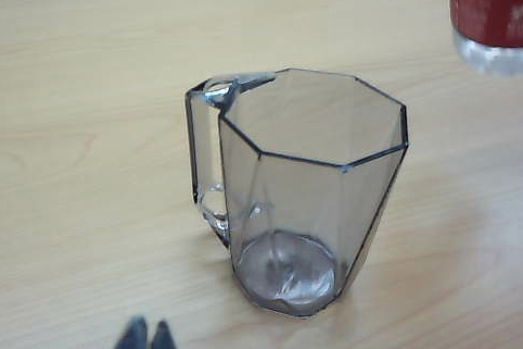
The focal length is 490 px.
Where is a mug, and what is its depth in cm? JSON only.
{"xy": [310, 215], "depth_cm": 20.2}
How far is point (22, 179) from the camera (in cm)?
33.8
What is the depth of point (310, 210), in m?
0.200
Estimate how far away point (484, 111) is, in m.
0.410
